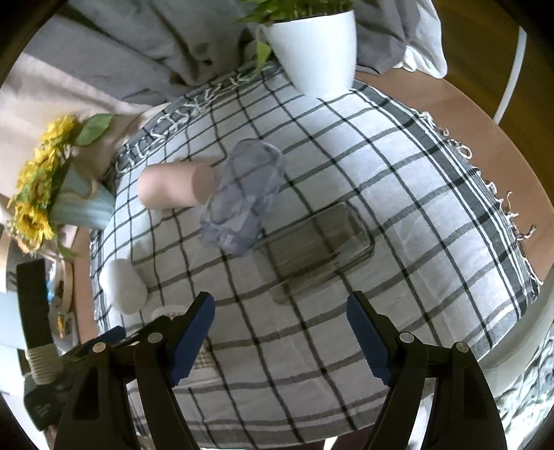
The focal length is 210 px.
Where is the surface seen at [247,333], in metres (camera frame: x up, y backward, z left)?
(-0.104, -0.214, 0.036)

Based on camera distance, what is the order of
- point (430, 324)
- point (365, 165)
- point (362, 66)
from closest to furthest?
point (430, 324), point (365, 165), point (362, 66)

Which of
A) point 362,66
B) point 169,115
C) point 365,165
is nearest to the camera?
point 365,165

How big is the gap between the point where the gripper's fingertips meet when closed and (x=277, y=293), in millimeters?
92

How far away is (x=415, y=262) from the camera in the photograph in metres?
0.184

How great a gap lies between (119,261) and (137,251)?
0.058 metres

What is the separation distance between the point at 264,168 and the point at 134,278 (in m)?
0.234

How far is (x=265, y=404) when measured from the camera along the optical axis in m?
0.181

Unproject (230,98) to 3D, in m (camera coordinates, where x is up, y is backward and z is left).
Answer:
(0.287, -0.363, 0.101)

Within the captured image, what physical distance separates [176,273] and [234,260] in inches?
3.74

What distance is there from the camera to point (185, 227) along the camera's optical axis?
28.6 cm

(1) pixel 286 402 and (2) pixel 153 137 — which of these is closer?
(1) pixel 286 402

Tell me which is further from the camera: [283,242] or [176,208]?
[176,208]

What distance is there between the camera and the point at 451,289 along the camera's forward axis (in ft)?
0.532

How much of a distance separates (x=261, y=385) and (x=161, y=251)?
23.4 cm

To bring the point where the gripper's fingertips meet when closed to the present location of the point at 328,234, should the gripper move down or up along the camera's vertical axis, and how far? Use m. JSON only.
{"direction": "up", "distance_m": 0.040}

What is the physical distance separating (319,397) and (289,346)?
0.066 metres

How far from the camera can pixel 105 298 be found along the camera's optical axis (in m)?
0.306

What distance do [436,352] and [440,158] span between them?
252mm

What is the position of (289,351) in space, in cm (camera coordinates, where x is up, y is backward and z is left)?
(-11.6, -19.5, -1.0)

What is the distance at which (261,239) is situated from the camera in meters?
0.244

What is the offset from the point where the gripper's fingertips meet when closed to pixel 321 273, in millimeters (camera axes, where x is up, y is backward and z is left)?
(0, -83, -41)

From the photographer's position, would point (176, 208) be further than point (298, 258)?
Yes

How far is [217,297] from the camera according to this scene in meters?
0.238

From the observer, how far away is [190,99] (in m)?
0.358

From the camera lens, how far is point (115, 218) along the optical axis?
0.371 meters

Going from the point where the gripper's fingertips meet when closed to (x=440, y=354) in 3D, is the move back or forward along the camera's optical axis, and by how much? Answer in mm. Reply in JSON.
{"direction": "back", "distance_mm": 71}
